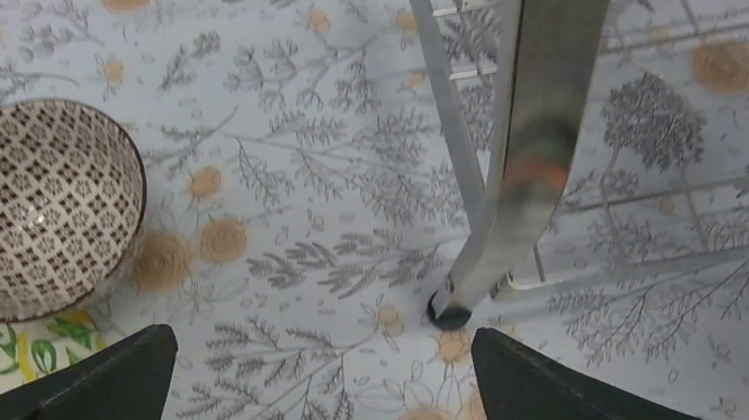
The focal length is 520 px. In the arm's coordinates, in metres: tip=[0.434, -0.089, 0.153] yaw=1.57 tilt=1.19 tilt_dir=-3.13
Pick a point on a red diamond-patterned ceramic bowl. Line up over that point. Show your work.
Red diamond-patterned ceramic bowl: at (33, 195)
Going straight down, the gripper lands at: (336, 386)
Gap right in the image ≈ -0.174 m
Gap up in the image ≈ 0.107 m
Image right, in the arm's axes = (cos(yaw), sin(yaw)) = (cos(1.57), sin(1.57)) = (0.001, 1.000)
Image up, in the arm's axes = (-sin(yaw), cos(yaw)) = (-1.000, 0.001)
Move = gap right × image right + gap up × image up = -0.174 × (0.001, 1.000) + 0.107 × (-1.000, 0.001) = (-0.107, -0.174) m
Target = tip + move = (0.434, -0.089) + (-0.107, -0.174) = (0.327, -0.263) m
Distance to move = √((-0.107)² + (-0.174)²) = 0.204 m
Lined up already (within 0.02 m)? 0.204 ≥ 0.02, so no
